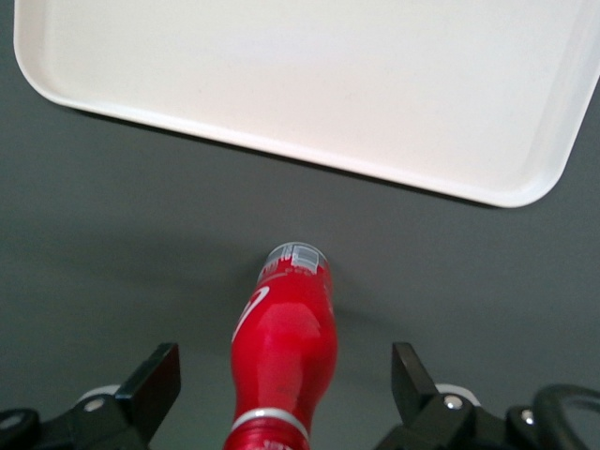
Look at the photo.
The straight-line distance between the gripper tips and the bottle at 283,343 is 0.1 in.
